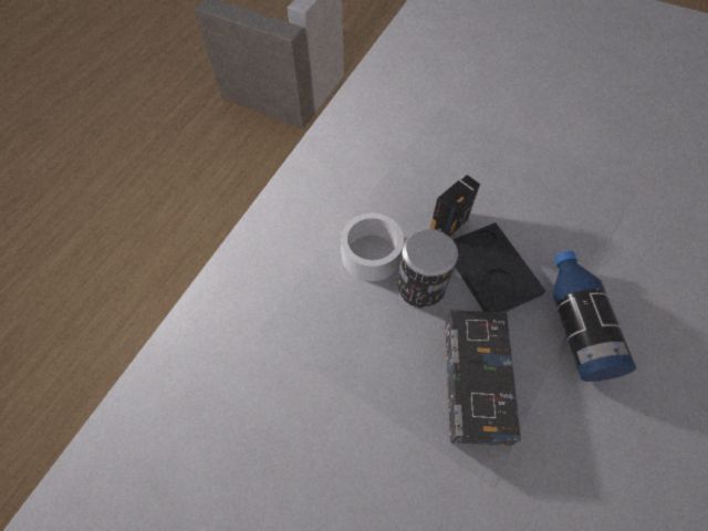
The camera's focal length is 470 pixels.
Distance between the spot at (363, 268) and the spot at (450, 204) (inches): 6.2
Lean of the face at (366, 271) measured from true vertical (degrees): 0
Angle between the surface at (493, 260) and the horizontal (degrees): 0
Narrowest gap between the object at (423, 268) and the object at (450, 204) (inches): 2.0
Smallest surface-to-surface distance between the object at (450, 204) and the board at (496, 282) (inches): 0.3
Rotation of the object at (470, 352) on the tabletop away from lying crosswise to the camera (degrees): 87
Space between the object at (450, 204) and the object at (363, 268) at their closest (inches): 2.2
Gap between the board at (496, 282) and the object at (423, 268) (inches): 1.1
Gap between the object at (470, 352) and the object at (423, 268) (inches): 1.2
